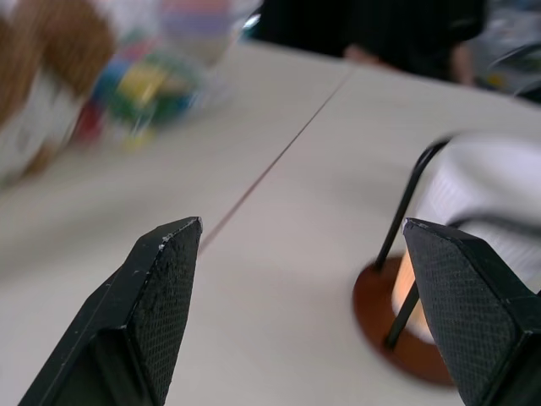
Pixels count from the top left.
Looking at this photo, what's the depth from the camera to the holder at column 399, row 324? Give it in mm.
192 millimetres
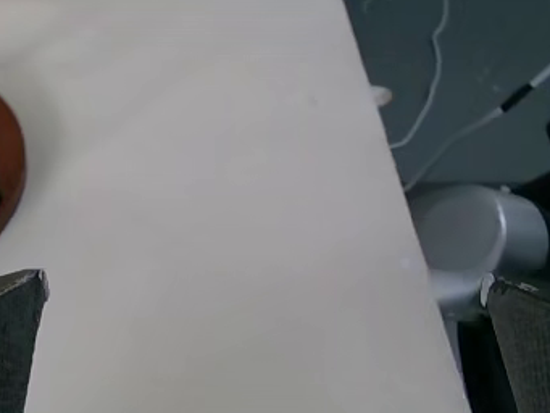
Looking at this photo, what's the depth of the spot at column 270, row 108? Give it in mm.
303 millimetres
